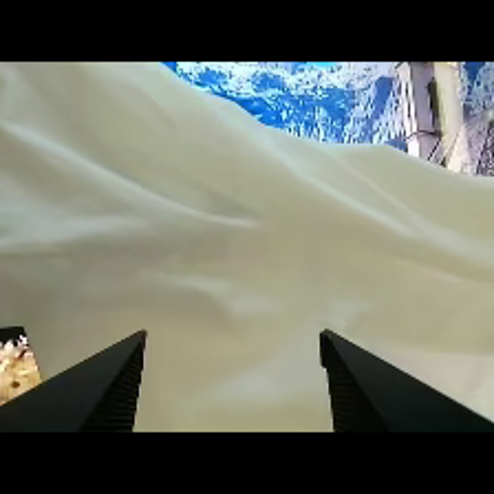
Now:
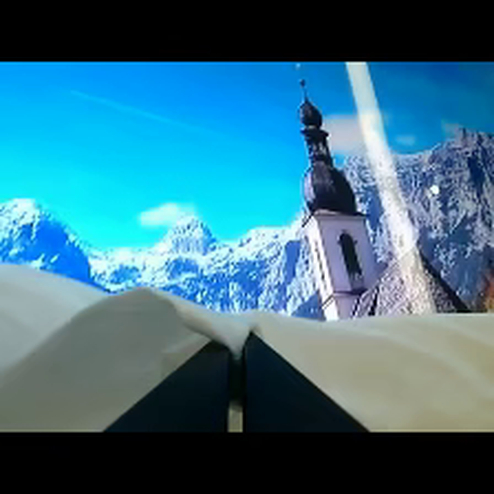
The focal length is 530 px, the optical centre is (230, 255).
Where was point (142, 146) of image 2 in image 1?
out of view
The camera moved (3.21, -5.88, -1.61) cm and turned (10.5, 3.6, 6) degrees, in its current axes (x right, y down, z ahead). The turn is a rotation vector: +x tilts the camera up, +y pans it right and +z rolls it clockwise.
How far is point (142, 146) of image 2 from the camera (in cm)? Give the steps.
In image 1: out of view, so can't triangulate
Depth ≈ 41.9 cm
